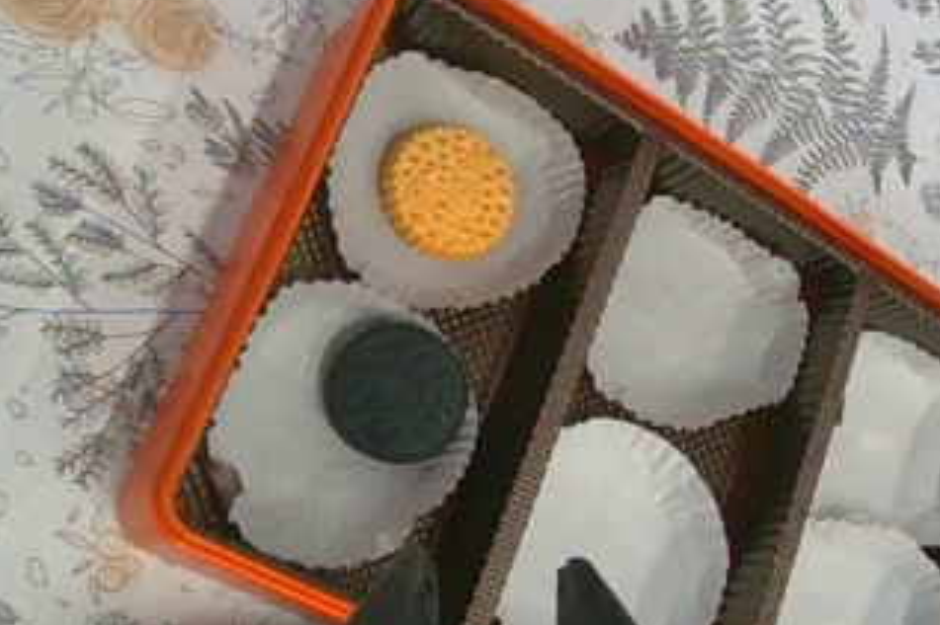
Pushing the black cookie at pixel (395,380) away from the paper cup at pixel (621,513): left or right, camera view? Left
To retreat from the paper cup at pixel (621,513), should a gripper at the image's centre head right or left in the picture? Left
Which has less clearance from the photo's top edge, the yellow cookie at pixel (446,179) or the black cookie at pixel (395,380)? The yellow cookie
